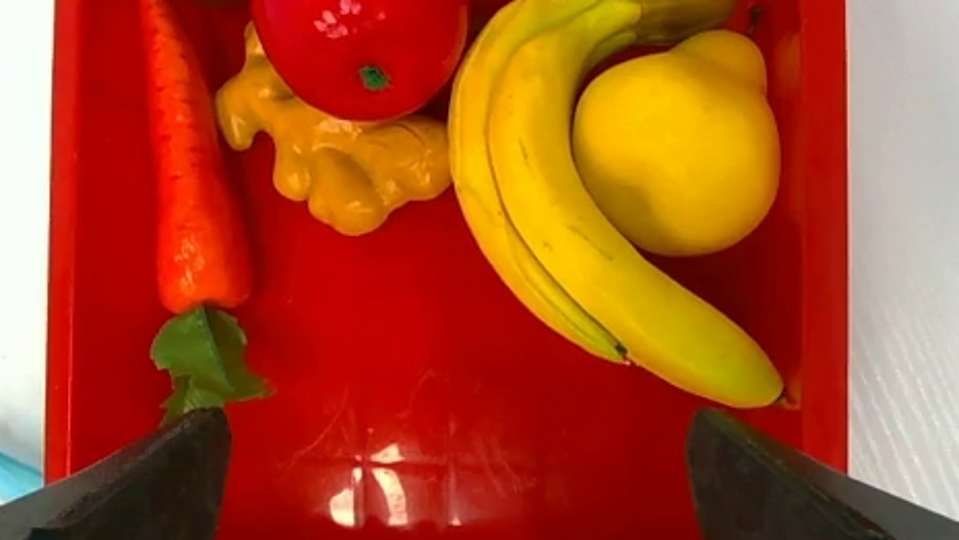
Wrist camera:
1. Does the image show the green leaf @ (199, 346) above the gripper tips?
yes
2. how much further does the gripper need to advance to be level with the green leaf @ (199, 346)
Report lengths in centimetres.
approx. 13.8 cm
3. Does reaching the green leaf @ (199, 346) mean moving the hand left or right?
left
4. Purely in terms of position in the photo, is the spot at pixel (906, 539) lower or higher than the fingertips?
lower
